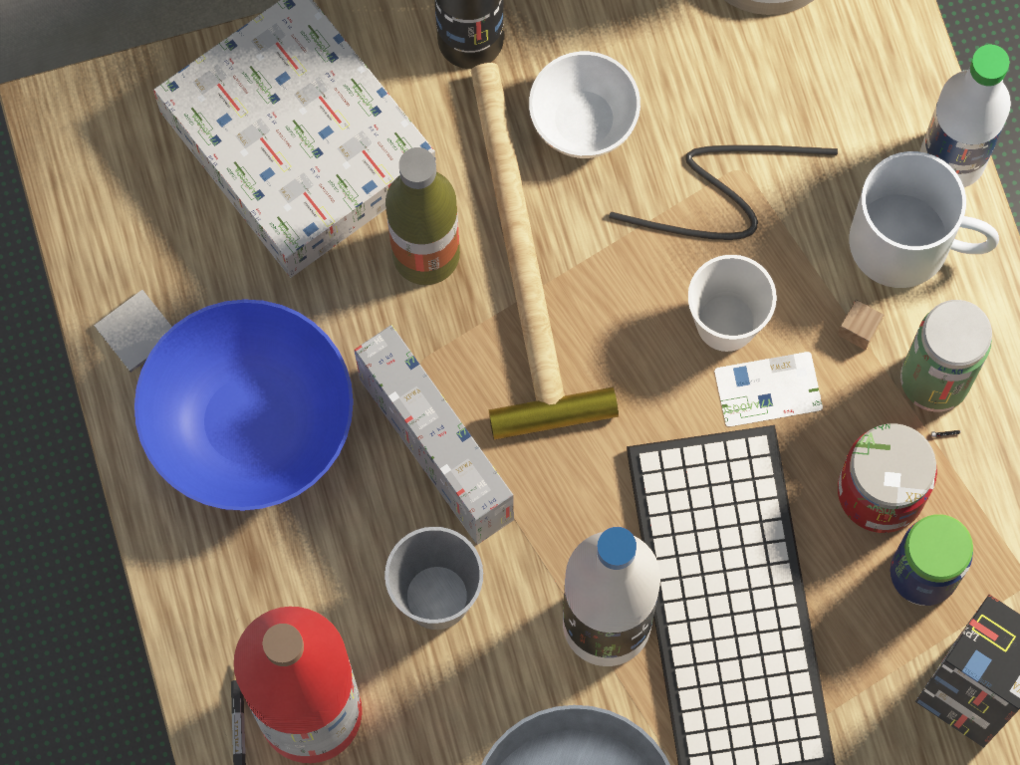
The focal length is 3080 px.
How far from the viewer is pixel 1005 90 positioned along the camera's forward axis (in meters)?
2.59

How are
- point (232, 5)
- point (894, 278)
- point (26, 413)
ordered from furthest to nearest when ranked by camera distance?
1. point (26, 413)
2. point (232, 5)
3. point (894, 278)

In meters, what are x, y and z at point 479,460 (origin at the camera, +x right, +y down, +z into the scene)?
(-0.025, 0.065, 2.571)

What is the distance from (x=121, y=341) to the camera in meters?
2.69

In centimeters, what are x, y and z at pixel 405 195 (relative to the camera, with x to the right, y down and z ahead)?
(-8.6, -15.4, 253.8)

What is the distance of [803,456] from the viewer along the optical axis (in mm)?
2669

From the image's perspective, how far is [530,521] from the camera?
8.708 feet

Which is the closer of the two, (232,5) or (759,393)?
(759,393)

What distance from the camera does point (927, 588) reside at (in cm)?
256.1

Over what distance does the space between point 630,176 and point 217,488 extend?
0.46m

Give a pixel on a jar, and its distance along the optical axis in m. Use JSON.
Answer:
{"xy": [887, 478], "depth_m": 2.565}

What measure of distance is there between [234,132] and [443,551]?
41.5 cm

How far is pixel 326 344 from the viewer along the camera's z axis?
2.64 meters

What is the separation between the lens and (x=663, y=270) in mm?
2715

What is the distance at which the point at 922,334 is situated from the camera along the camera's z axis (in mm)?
2551

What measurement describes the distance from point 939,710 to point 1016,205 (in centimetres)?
104.8

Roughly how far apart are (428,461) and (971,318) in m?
0.47

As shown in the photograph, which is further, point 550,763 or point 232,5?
point 232,5
